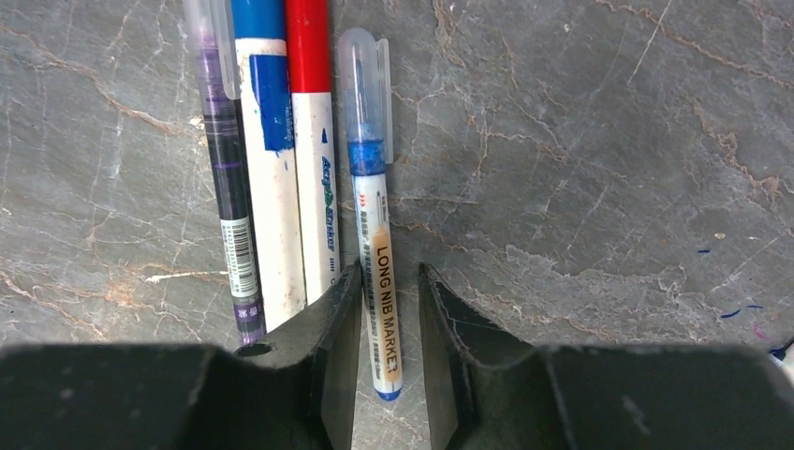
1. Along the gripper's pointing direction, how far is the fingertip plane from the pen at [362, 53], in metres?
about 0.036 metres
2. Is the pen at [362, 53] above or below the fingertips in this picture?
above
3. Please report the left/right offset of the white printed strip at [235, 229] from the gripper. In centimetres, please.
5.3 centimetres to the left
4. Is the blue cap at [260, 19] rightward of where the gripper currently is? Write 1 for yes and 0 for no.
0
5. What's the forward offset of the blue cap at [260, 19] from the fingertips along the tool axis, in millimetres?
about 35 millimetres
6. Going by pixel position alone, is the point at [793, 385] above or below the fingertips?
below
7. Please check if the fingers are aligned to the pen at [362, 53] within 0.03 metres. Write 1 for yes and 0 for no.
0
